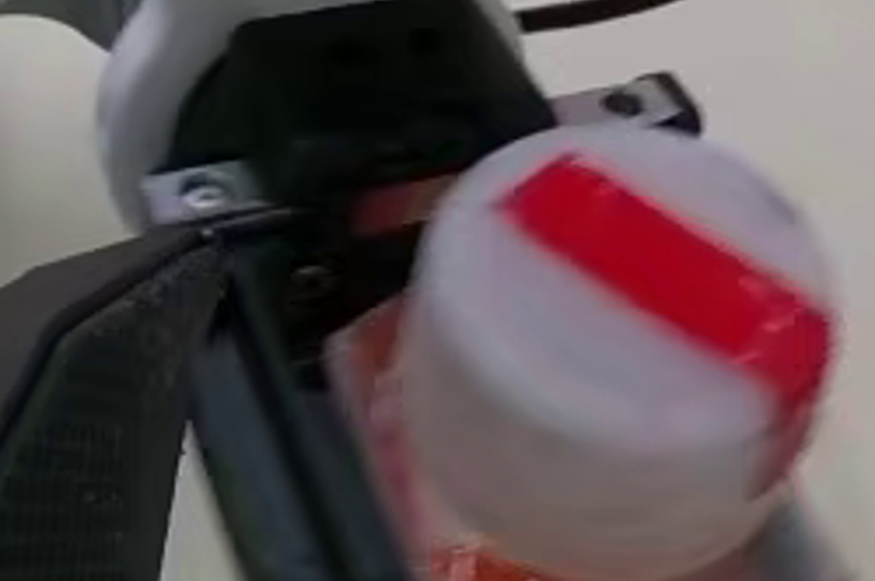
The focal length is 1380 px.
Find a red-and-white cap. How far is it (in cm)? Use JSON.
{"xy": [621, 313], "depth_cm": 11.5}
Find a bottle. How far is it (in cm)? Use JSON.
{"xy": [582, 404], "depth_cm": 11.0}
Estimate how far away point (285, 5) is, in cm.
18.3
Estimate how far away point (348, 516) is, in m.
0.131
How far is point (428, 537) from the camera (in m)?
0.129
